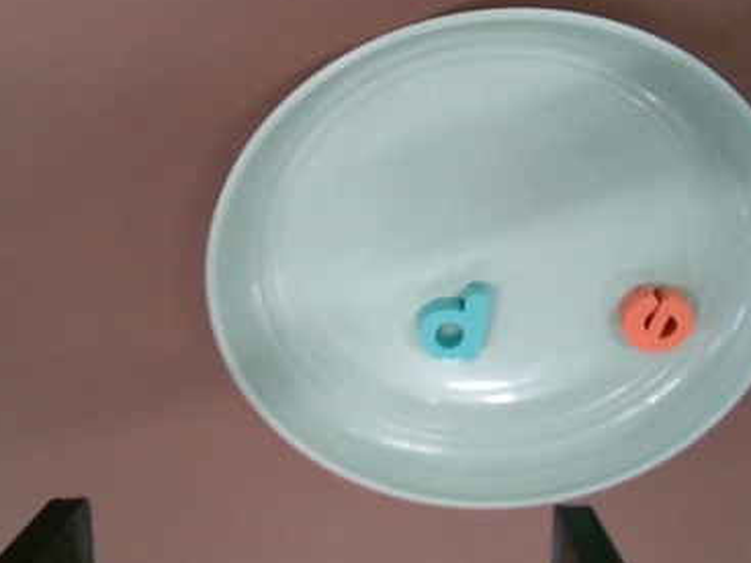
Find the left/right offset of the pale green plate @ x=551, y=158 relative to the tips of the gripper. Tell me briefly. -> 6.9 centimeters to the right, more or less.
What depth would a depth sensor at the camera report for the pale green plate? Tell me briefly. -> Close to 26.7 centimeters.
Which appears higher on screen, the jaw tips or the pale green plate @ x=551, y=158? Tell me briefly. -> The pale green plate @ x=551, y=158 is higher in the photo.
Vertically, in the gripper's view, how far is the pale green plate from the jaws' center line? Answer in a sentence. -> Offset is 7.3 centimeters up.
